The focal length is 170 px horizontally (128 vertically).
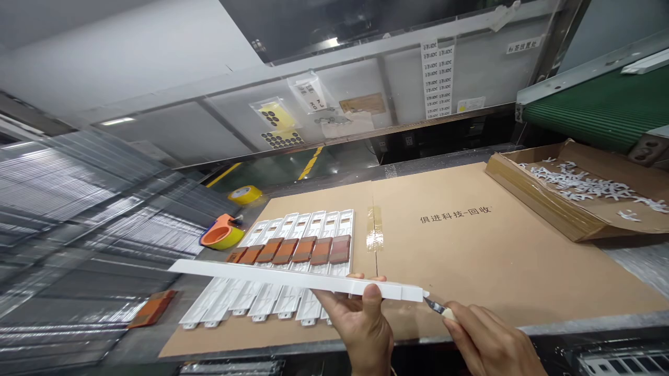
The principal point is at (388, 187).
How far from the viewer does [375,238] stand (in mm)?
442

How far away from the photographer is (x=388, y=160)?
106.3 centimetres

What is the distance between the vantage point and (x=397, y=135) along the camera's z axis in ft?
3.069

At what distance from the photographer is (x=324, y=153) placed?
247.4 cm

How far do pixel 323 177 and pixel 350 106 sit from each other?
1.399 feet

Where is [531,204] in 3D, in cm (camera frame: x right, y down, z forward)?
(36.4, 5.8, 42.4)

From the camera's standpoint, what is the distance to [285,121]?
1.821ft

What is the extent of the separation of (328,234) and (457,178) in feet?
1.555

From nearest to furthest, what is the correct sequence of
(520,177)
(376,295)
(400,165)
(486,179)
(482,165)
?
(376,295) → (520,177) → (486,179) → (482,165) → (400,165)

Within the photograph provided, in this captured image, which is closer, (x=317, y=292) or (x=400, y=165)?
(x=317, y=292)

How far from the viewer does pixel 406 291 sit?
206 millimetres

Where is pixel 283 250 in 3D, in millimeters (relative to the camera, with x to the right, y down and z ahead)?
(-287, 227, 451)

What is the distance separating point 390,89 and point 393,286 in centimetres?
66.6

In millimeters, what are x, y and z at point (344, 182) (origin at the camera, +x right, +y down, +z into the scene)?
(-190, -32, 717)

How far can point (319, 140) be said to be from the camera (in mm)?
646

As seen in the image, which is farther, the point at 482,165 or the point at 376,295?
the point at 482,165

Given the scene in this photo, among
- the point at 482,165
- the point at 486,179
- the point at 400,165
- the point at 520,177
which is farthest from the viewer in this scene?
the point at 400,165

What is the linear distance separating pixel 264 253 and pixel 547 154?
37.97 inches

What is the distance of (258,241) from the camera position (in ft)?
1.728

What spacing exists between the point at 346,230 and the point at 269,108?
54.6cm

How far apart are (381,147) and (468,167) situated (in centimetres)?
54.3

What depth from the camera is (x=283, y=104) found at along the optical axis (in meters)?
0.520

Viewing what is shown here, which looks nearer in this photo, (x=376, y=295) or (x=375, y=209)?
(x=376, y=295)
